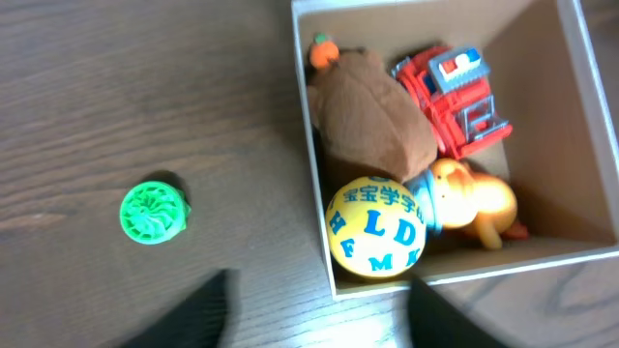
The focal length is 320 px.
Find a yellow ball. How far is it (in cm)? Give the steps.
Pixel: (372, 216)
Endpoints: (368, 177), (383, 277)
Size in pixels = √((383 − 368)² + (277 − 177)²) = 101 px
True size ≈ 6.1 cm
Distance = focal length × true size ÷ size in pixels = 320 × 6.1 ÷ 101 = 19.3 cm
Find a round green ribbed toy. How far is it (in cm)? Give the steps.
Pixel: (156, 209)
Endpoints: (122, 227), (183, 197)
Size in pixels = √((183 − 122)² + (227 − 197)²) = 68 px
True size ≈ 5.3 cm
Distance = focal length × true size ÷ size in pixels = 320 × 5.3 ÷ 68 = 24.9 cm
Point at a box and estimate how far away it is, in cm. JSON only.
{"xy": [555, 159], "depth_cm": 23.0}
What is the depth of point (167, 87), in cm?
29.5
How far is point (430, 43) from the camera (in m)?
0.269
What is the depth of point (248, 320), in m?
0.271
